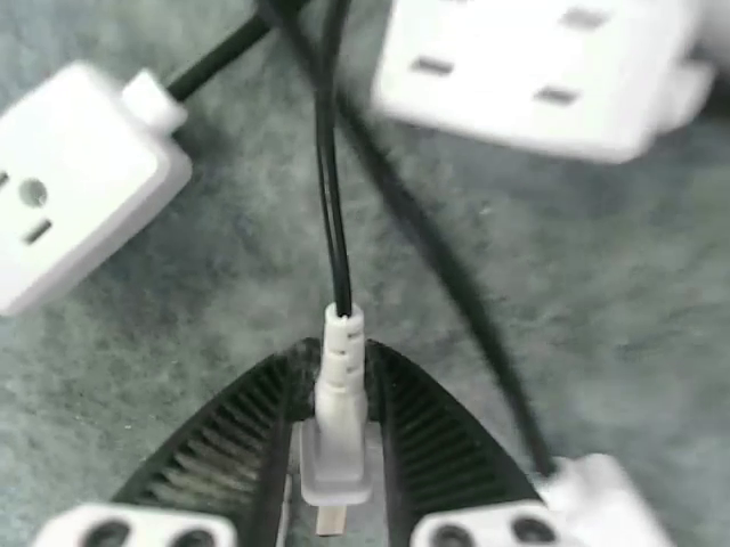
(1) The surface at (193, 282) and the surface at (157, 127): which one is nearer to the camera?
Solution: The surface at (157, 127) is closer.
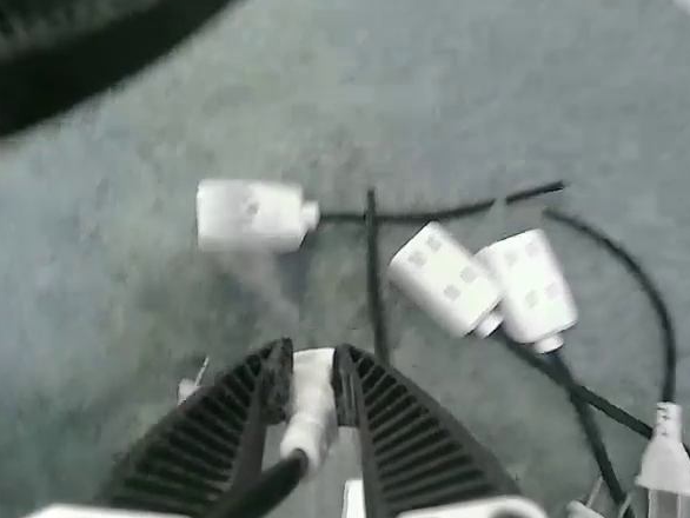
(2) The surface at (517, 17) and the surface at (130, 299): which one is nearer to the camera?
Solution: The surface at (130, 299) is closer.
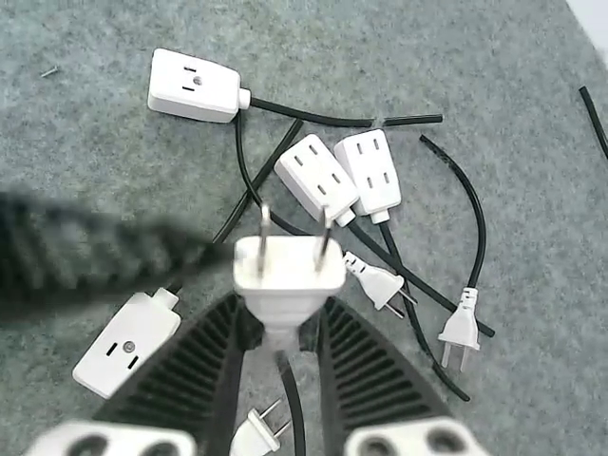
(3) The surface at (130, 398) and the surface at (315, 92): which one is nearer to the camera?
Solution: The surface at (130, 398) is closer.
